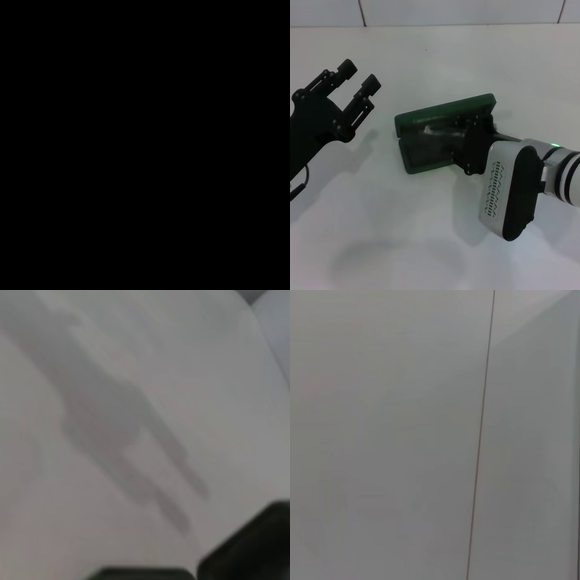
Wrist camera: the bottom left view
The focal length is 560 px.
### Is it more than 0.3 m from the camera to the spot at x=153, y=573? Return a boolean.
False

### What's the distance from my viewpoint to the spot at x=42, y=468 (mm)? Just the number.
234

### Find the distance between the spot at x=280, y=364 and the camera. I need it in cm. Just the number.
62

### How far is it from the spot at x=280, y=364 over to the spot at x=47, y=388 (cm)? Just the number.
41

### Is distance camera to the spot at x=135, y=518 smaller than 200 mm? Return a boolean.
False

